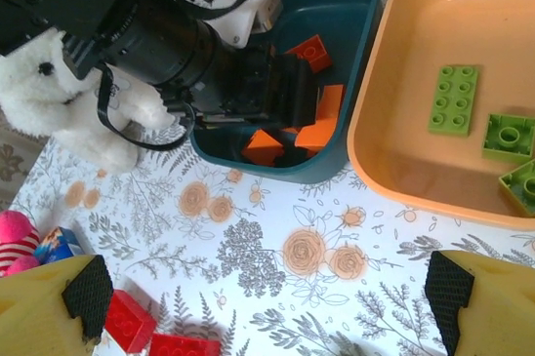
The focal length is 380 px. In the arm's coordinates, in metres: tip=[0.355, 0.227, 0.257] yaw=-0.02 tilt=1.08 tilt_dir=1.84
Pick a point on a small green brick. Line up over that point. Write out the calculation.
Small green brick: at (455, 89)
Spot straight below the gripper: (423, 332)
Error right in the image ≈ 0.070 m
Error up in the image ≈ 0.183 m
Image right, in the arm's axes = (cos(yaw), sin(yaw)) = (cos(-0.02), sin(-0.02)) = (1.000, -0.020)
Image up, in the arm's axes = (-sin(yaw), cos(yaw)) = (0.020, 1.000)
Move = error right * image right + error up * image up = 0.070 * (1.000, -0.020) + 0.183 * (0.020, 1.000) = (0.074, 0.182) m
Goal = tip + move = (0.355, 0.227) + (0.074, 0.182) = (0.429, 0.409) m
Length of the move = sqrt(0.074^2 + 0.182^2) = 0.196 m
Lined up before moving (within 0.02 m)? 0.196 >= 0.02, so no
